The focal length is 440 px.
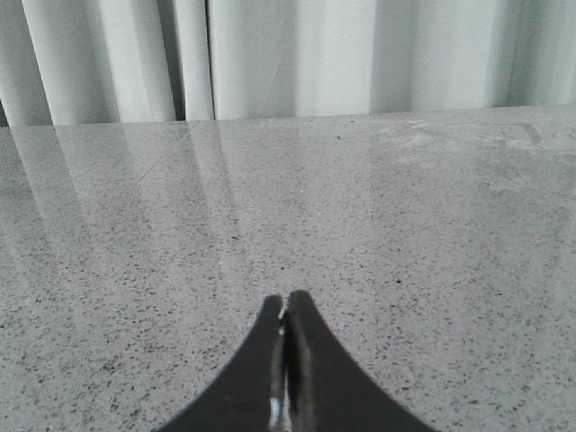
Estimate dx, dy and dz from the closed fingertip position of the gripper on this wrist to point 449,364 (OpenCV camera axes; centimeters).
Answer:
(7.5, 4.4, 9.6)

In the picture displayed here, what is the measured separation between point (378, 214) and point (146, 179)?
24.5 cm

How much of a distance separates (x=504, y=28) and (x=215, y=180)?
0.44 metres

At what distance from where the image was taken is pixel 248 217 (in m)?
0.37

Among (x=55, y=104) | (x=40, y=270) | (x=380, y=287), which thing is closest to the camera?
(x=380, y=287)

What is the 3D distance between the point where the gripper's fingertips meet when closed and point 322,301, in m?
0.15

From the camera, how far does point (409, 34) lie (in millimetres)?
618

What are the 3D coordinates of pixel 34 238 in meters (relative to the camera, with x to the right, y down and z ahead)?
(-0.200, 0.026, 0.357)

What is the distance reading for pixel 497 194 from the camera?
37.8 centimetres

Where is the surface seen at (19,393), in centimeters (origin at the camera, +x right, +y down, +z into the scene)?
(-12.7, 9.0, 21.3)

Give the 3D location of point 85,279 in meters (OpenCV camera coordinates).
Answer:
(-0.133, 0.049, 0.298)

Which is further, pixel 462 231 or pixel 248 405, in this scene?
pixel 462 231

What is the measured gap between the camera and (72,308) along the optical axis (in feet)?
0.89

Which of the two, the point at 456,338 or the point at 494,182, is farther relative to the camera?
the point at 494,182

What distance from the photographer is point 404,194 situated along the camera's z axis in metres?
0.39

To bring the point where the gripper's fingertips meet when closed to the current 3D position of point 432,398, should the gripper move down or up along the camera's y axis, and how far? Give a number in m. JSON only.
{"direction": "down", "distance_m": 0.053}

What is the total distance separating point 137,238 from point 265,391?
0.30 m

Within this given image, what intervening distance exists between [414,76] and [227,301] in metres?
0.50

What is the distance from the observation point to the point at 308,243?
323 millimetres

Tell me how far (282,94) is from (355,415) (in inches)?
24.60

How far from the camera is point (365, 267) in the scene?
0.29 m

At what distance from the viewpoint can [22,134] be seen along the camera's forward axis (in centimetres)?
65.6

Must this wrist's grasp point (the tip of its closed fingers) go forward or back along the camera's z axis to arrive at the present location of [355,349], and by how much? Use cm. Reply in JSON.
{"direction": "forward", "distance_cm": 10.8}

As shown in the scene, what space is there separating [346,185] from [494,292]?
0.597 feet

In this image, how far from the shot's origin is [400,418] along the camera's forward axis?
2.47 inches

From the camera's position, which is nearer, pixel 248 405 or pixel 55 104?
pixel 248 405

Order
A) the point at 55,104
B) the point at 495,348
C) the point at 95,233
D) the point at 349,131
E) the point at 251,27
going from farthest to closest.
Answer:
the point at 55,104
the point at 251,27
the point at 349,131
the point at 95,233
the point at 495,348
